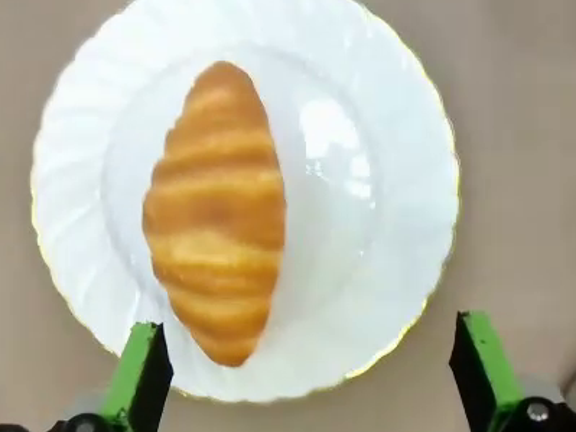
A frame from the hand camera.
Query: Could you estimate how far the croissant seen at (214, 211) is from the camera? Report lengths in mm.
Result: Looks like 222 mm.
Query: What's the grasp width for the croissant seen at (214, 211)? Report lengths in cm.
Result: That'd be about 6.5 cm.
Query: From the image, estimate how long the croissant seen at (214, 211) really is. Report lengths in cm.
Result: I make the croissant seen at (214, 211) about 14.2 cm.
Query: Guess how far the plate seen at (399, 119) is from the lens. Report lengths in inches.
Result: The plate seen at (399, 119) sits about 10.0 in away.
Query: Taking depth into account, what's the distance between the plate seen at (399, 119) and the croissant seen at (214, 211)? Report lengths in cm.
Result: It's about 10.2 cm.
